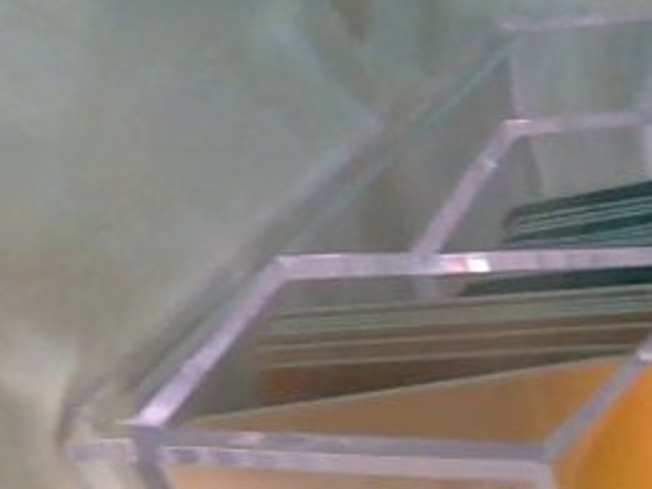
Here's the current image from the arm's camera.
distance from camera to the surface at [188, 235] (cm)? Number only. 11.0
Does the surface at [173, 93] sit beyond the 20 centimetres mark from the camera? Nope.
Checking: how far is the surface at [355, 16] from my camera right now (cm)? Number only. 12.7
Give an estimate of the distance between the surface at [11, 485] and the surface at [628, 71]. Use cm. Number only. 14.1
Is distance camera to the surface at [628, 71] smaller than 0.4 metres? Yep.
